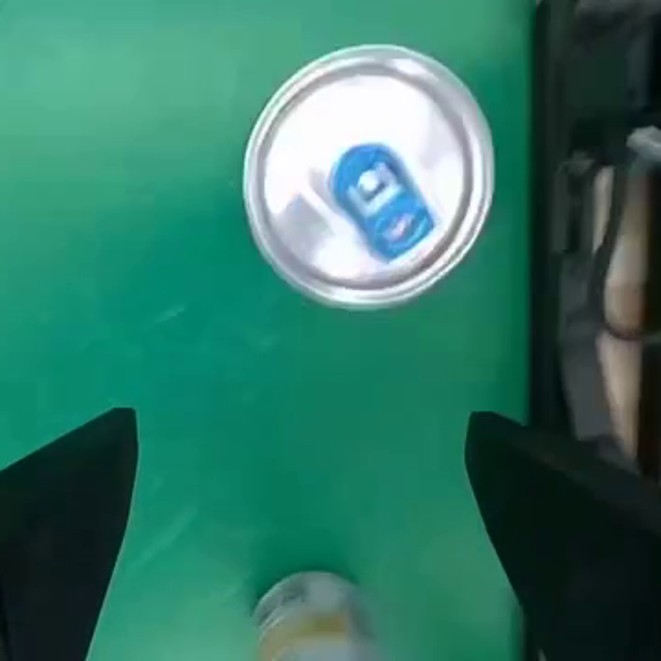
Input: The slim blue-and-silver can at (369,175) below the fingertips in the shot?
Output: No.
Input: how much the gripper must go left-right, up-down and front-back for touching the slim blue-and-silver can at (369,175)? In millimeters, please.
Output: Estimate: 35 mm right, 33 mm up and 132 mm forward.
